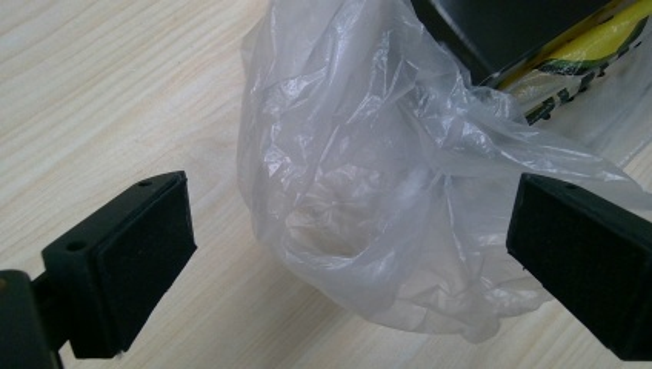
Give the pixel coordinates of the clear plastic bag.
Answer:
(362, 200)

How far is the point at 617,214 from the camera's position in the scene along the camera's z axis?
0.07 metres

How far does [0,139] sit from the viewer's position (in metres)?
0.16

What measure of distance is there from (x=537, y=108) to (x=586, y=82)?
0.113 ft

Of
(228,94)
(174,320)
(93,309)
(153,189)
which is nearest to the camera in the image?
(93,309)

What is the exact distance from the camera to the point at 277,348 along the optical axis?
15.2 centimetres

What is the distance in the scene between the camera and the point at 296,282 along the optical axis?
158mm

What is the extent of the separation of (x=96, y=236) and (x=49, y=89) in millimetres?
157

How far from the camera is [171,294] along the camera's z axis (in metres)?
0.15

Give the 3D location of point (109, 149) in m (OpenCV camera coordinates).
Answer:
(-0.108, -0.017, 0.166)

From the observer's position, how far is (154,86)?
0.17 meters

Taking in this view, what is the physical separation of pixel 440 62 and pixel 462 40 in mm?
17

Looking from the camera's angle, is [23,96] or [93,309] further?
[23,96]

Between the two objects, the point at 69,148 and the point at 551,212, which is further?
the point at 69,148

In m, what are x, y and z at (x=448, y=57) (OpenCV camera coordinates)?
(0.048, -0.050, 0.131)

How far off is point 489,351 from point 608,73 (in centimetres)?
16.8

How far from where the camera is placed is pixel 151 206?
7.6 cm

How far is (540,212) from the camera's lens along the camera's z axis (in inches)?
3.26
